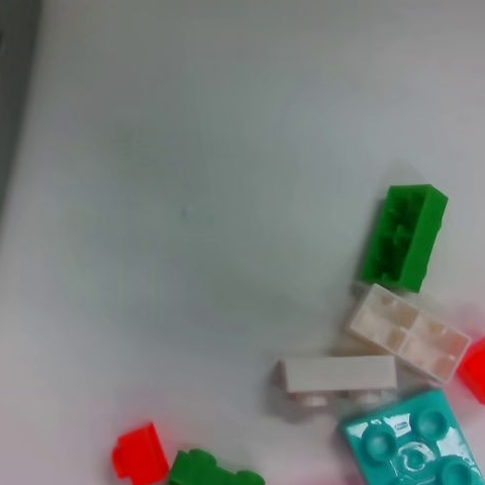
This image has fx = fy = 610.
(1) Does the green block seen at (404, 238) measure less than 3.6 centimetres from side to side? Answer yes or no.
Solution: Yes
(2) Say how far the green block seen at (404, 238) is from the teal block seen at (409, 445).
Solution: 6.0 centimetres
(3) From end to end, how long is the green block seen at (404, 238)?
Solution: 3.2 centimetres
